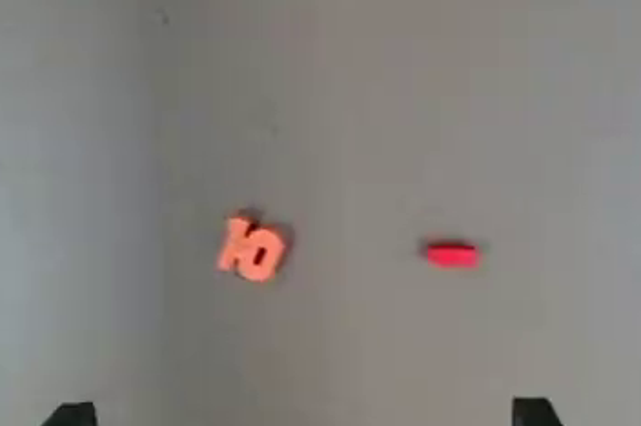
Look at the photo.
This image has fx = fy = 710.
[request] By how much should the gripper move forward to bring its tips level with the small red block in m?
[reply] To be level with the small red block, the gripper must still advance 0.299 m.
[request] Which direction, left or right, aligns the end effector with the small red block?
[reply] Relative to the gripper, the small red block is on the right.
